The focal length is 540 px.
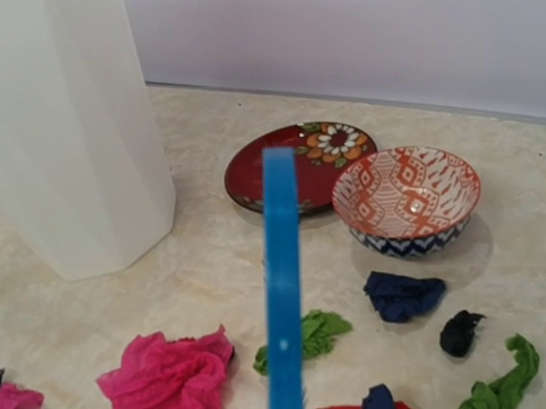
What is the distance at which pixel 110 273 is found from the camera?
508 millimetres

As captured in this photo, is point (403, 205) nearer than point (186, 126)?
Yes

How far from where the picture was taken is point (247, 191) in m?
0.54

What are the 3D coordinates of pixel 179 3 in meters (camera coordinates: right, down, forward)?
(-0.137, -0.293, 0.751)

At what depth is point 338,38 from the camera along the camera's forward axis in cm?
65.2

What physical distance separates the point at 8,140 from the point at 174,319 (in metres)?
0.20

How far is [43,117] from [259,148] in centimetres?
26.0

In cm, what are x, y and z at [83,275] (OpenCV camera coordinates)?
(-18.6, 7.0, 50.9)

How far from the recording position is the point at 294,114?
67.2cm

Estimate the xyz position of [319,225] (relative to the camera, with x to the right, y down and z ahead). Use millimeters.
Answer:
(43, 19, 495)

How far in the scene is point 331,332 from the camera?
1.277 feet

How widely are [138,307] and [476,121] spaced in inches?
15.87

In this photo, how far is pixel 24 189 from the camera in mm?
427

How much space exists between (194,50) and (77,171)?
0.42 m

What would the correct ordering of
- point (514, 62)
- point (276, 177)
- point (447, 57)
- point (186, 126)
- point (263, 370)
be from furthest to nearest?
point (186, 126) → point (447, 57) → point (514, 62) → point (263, 370) → point (276, 177)

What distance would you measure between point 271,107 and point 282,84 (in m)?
0.07

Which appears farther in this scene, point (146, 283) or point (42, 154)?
point (146, 283)

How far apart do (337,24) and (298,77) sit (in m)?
0.11

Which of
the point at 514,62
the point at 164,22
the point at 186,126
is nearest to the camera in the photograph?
the point at 514,62

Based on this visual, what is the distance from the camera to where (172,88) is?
828 mm

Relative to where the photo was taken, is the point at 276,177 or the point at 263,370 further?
the point at 263,370

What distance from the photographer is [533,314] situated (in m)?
0.36

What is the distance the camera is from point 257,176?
564 millimetres
